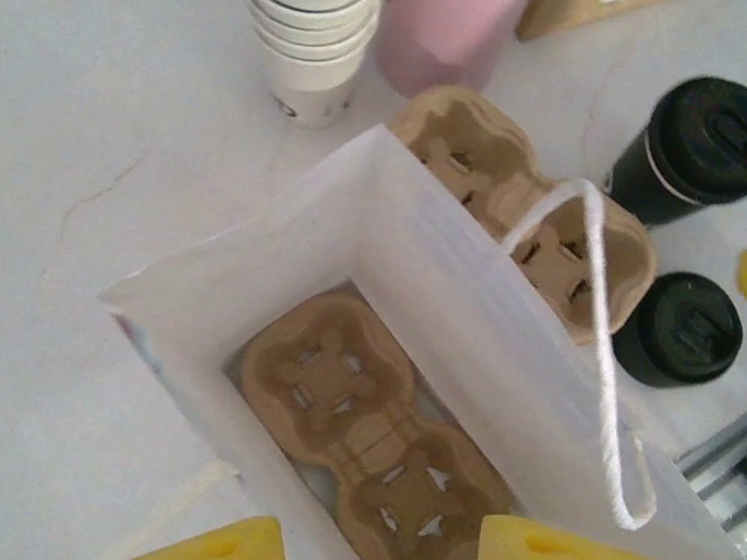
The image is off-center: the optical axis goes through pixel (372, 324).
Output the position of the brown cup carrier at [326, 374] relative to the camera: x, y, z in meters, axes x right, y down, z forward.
(-0.034, 0.037, 0.441)
